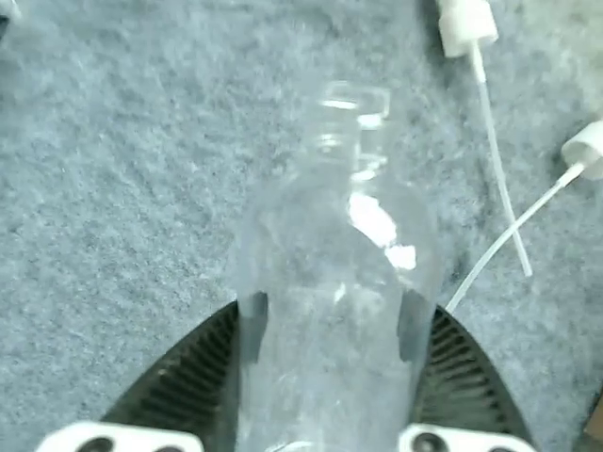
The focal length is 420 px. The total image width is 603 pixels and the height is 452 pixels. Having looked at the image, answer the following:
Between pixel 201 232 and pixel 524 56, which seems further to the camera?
pixel 524 56

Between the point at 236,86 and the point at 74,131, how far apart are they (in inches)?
2.80

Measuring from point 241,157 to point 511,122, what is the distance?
12.8 cm

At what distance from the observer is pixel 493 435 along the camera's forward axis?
76 mm

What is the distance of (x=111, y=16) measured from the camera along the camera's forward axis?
185 millimetres

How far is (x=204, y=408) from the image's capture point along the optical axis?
0.086 m

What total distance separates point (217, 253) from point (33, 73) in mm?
108

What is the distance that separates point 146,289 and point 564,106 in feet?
0.698

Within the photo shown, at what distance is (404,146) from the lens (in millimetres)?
197

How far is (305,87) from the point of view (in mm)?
194

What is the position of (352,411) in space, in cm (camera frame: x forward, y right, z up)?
(12.9, 1.2, -5.6)

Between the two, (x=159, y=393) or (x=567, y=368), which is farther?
(x=567, y=368)

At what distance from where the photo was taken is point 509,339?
0.198 meters

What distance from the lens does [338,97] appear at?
195mm

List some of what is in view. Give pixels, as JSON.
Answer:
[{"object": "open-necked bottle", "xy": [334, 236]}]

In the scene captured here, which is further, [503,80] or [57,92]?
[503,80]

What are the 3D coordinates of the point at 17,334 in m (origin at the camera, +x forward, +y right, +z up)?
(0.175, -0.121, -0.045)

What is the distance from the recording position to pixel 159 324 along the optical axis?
0.598 feet
